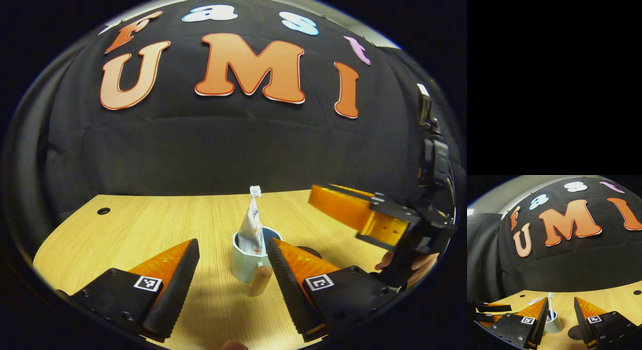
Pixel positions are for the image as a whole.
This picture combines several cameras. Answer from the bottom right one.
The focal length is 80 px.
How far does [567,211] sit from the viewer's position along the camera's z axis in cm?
38.9

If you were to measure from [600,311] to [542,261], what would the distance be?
1.754 ft

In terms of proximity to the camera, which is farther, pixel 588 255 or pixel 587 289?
pixel 587 289

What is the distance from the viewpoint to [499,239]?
0.787m

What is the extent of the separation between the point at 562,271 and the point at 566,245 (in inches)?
7.61

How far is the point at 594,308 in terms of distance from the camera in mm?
87

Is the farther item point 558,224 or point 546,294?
point 546,294

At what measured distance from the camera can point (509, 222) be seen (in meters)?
0.772

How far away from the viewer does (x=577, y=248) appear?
425mm

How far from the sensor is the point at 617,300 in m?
0.226

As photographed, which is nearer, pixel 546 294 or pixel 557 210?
pixel 557 210

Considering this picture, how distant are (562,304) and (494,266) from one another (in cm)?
87.1

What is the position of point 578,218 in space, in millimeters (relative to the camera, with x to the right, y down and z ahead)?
(132, -294, 369)

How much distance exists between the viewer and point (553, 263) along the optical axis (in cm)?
53.0

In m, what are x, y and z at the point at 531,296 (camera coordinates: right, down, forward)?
(-0.197, 0.310, 0.554)

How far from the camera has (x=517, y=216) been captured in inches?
26.03

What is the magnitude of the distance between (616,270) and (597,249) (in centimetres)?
17.6
